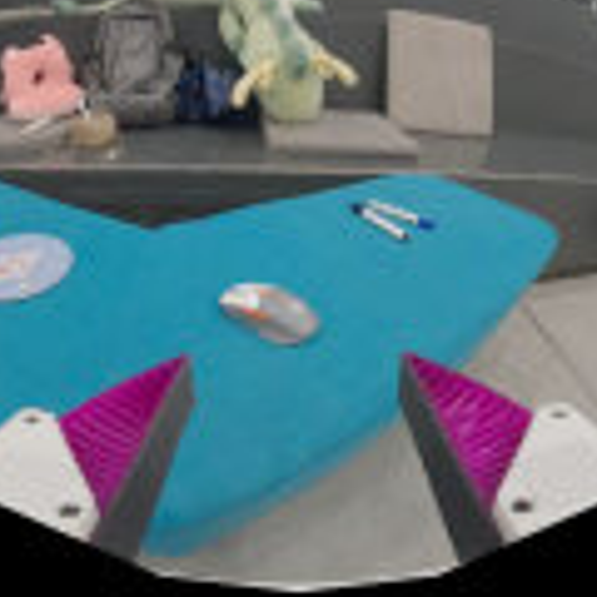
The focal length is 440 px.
Prompt: Which has the larger distance to the camera, the spot at (226, 97) or the spot at (440, 2)?
Response: Probably the spot at (440, 2).

Prompt: Which has the larger distance to the camera, the spot at (480, 87) or the spot at (27, 236)?
Response: Probably the spot at (480, 87).

Prompt: Which has the larger distance to the camera, the spot at (395, 72) or the spot at (480, 2)?
Response: Probably the spot at (480, 2).

Prompt: what's the real distance the spot at (440, 2) to the spot at (395, 72)
Response: About 0.89 m apart.

